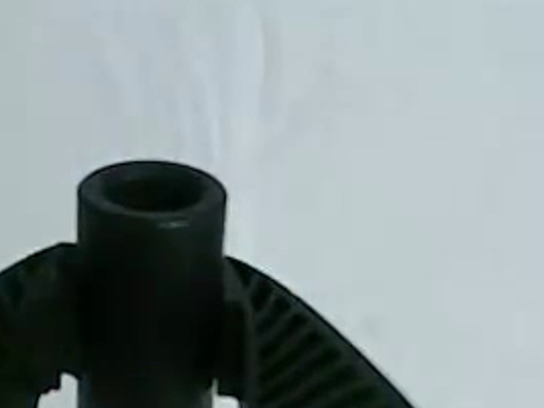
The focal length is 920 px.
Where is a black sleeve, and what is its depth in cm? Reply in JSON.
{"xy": [149, 223], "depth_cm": 11.4}
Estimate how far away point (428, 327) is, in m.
0.240
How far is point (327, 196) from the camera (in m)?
0.237
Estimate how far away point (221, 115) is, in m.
0.234
